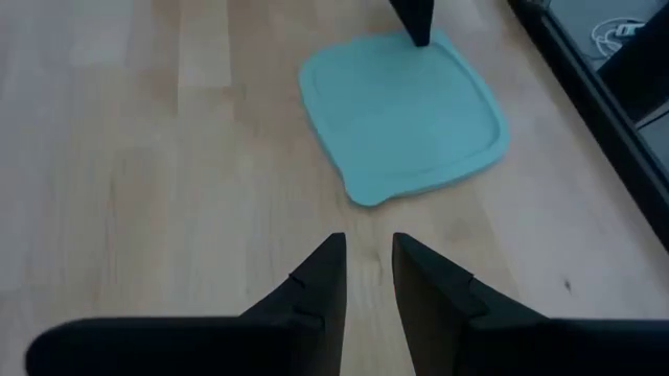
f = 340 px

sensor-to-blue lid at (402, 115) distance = 0.273 meters.
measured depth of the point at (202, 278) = 0.209 meters.
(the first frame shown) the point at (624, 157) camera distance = 0.268 meters.
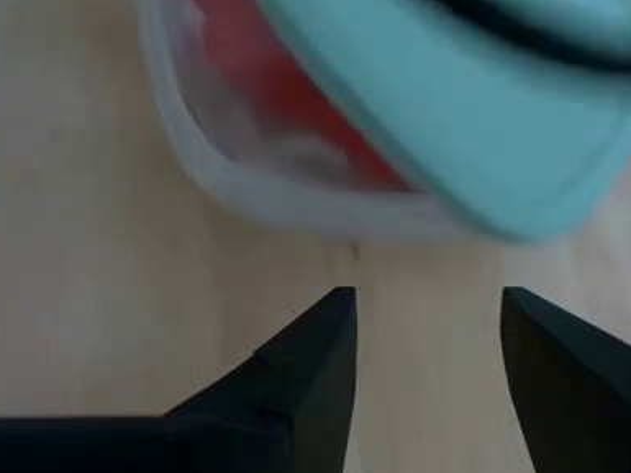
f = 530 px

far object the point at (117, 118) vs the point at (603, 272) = The point at (603, 272).
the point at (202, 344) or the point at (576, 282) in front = The point at (202, 344).
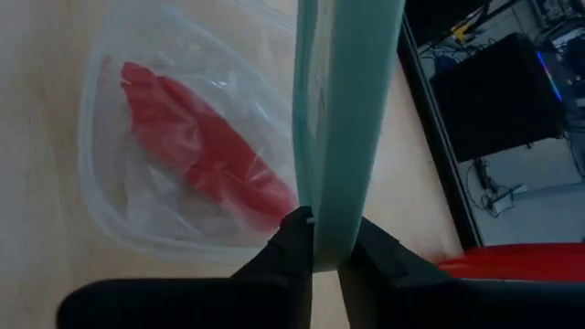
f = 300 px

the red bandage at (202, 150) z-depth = 0.211 meters.
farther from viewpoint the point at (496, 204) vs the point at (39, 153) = The point at (496, 204).
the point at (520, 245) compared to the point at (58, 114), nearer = The point at (58, 114).
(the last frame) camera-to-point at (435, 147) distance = 0.387 meters.
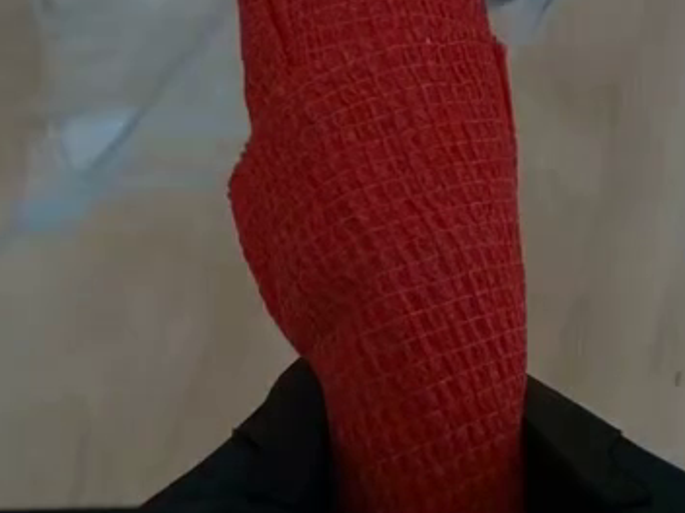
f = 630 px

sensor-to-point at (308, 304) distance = 0.084 meters.
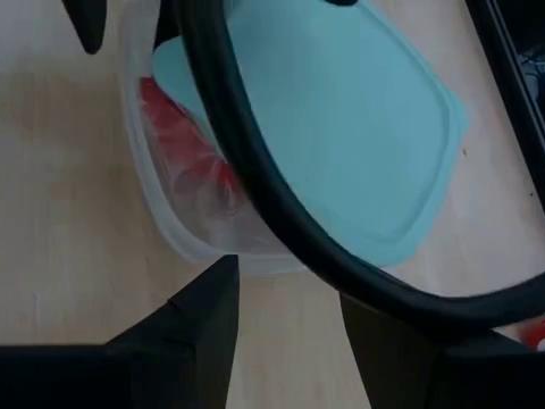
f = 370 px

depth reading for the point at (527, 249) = 0.350 meters.
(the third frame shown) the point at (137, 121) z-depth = 0.197 meters.
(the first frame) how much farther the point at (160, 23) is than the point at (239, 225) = 0.082 meters.
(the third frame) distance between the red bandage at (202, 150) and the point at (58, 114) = 0.086 meters.
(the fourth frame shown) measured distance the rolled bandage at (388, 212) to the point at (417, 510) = 0.036 meters.
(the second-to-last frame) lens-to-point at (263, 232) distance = 0.090 meters.
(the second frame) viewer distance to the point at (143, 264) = 0.197 meters.
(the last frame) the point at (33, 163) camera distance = 0.191 meters.
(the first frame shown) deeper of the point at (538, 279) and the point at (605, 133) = The point at (605, 133).
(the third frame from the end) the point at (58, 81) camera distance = 0.178 meters.
